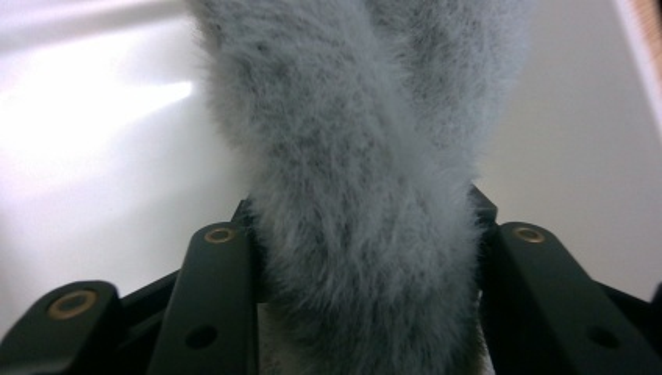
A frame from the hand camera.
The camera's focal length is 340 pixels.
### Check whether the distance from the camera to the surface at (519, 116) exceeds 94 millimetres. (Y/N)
Y

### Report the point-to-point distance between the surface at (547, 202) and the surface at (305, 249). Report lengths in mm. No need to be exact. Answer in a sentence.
A straight line from the surface at (547, 202) to the surface at (305, 249) would be 188 millimetres long.

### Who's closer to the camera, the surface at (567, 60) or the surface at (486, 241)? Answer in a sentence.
In the depth comparison of the surface at (567, 60) and the surface at (486, 241), the closer one is the surface at (486, 241).

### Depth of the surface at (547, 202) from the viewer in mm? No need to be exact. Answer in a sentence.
The distance from the camera to the surface at (547, 202) is 201 millimetres.

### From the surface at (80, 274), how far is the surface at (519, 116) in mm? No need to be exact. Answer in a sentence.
As the crow flies, the surface at (80, 274) to the surface at (519, 116) is 230 millimetres.

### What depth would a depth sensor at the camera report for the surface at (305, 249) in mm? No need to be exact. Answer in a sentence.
The surface at (305, 249) appears at a camera distance of 71 millimetres.

